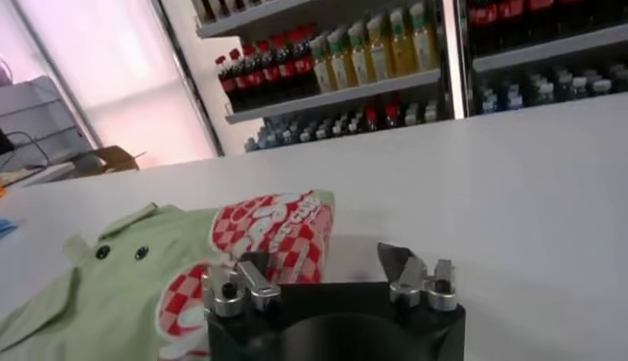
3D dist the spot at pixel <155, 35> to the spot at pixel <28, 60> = 130 centimetres
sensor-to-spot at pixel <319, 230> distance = 26 centimetres
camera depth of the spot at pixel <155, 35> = 207 centimetres
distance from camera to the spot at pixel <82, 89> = 252 centimetres
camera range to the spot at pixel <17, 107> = 244 centimetres
